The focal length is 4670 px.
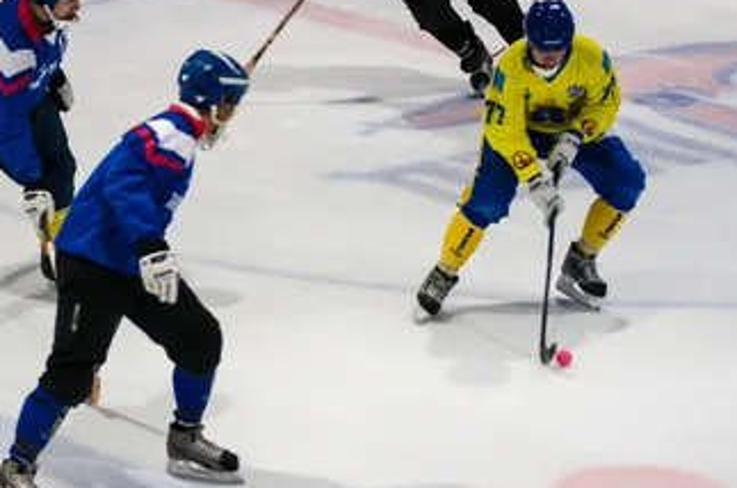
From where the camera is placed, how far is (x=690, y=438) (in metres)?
12.4

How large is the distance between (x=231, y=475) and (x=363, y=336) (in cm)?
204

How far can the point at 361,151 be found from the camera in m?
17.5

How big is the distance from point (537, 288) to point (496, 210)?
0.84m

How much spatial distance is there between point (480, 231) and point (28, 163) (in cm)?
145

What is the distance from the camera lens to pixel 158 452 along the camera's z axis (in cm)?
1233

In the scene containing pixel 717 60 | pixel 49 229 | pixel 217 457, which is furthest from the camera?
pixel 717 60

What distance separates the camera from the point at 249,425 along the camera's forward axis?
12.6 meters

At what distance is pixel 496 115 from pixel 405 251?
159 centimetres

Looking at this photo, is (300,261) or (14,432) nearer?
(14,432)

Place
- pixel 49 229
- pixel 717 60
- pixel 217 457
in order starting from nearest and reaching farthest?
1. pixel 217 457
2. pixel 49 229
3. pixel 717 60

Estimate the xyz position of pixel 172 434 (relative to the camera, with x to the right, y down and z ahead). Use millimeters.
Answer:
(-502, 487, 11932)

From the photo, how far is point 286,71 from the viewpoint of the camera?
64.0 feet

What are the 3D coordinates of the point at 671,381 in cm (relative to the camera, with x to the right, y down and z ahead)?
(85, 39, 1315)

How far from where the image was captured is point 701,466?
12069 millimetres

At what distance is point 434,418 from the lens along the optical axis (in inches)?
501

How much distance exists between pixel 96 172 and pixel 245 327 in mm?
2855

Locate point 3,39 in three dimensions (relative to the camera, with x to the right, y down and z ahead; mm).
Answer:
(-1063, -595, 13579)

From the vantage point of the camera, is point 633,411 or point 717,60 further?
point 717,60

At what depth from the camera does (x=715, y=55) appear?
19757 millimetres

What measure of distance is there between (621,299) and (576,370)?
1129mm

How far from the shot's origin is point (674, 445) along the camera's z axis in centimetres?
1233

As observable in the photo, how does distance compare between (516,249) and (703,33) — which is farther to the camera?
(703,33)
